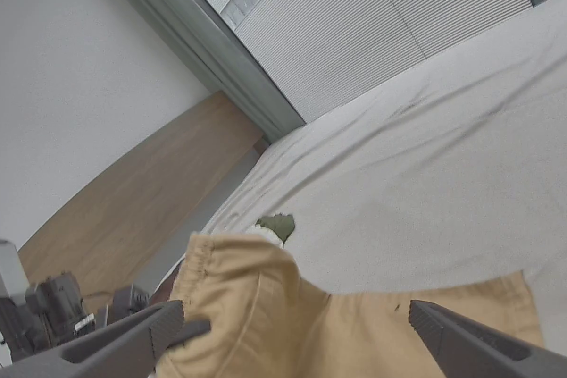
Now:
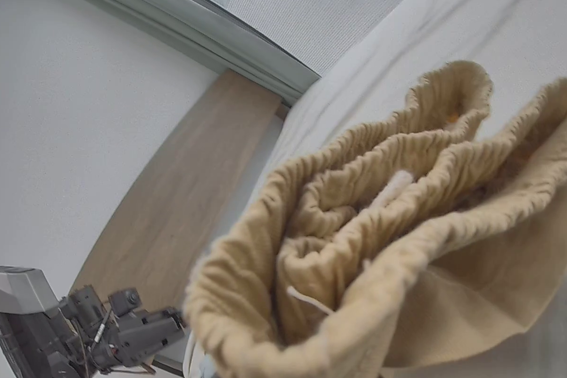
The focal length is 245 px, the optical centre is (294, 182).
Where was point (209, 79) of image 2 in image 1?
[200, 95]
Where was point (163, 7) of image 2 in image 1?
[179, 13]
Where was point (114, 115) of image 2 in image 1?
[99, 103]
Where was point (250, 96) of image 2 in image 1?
[234, 124]
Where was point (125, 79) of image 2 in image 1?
[121, 70]
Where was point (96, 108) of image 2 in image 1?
[84, 89]
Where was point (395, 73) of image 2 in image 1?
[371, 145]
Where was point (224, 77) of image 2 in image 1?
[214, 98]
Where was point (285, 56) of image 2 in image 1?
[277, 95]
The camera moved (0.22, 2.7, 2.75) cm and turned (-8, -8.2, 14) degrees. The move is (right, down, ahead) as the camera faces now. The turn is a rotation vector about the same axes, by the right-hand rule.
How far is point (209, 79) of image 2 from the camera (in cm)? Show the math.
In image 1: (200, 95)
Lens distortion: too large to triangulate
Depth by eye ≈ 135.3 cm
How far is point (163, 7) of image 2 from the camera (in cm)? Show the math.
In image 1: (179, 13)
Lens distortion: too large to triangulate
Depth by eye ≈ 105.2 cm
